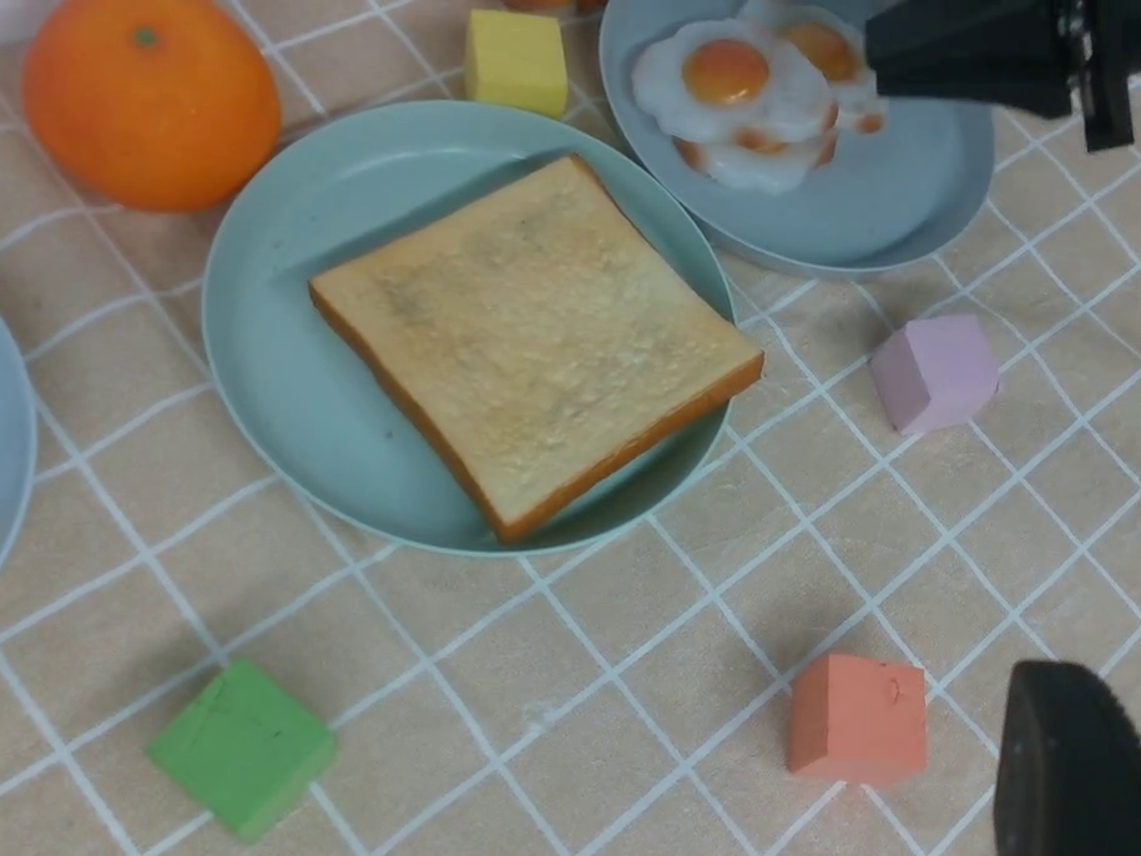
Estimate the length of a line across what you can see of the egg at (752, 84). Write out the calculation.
Real size ≈ 9.1 cm
Edges: (632, 84), (828, 84)
Size in the image = 828 - 632 = 196 px
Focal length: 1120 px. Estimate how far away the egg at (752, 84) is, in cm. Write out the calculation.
Depth = focal length × real size / size in the image = 1120 × 9.1 / 196 = 52.0 cm
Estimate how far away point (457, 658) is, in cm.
37.5
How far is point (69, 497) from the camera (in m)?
0.360
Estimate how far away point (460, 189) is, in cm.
45.0
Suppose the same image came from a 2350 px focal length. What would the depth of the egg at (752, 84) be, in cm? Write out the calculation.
Depth = focal length × real size / size in the image = 2350 × 9.1 / 196 = 109.1 cm
